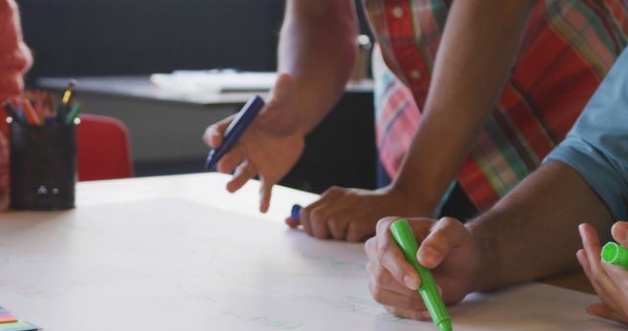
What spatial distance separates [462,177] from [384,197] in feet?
1.01

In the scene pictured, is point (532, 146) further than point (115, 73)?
No

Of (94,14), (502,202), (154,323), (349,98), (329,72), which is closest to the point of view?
(154,323)

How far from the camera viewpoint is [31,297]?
1150mm

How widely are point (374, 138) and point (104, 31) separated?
5.61ft

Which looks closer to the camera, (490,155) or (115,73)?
(490,155)

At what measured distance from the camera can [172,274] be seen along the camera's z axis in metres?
1.26

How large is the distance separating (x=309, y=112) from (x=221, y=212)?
0.28 meters

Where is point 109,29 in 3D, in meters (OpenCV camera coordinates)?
(-0.86, -0.57, 5.02)

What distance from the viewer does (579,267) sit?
4.30ft

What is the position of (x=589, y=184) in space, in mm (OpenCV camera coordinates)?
(306, 21, 1336)

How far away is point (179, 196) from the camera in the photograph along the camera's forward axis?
1769mm

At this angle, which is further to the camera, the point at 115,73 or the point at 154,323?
the point at 115,73

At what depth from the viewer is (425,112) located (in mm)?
1602

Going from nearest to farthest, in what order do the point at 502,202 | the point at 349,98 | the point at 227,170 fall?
the point at 502,202, the point at 227,170, the point at 349,98

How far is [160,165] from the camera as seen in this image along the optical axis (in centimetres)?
497

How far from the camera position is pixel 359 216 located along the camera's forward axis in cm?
148

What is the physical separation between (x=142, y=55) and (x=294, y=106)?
11.3ft

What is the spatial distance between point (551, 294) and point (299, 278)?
259 millimetres

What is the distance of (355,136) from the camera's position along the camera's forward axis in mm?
3789

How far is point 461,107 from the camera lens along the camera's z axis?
157cm

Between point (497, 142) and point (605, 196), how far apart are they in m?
0.48

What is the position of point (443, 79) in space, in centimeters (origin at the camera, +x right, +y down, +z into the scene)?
(17, -11, 158)
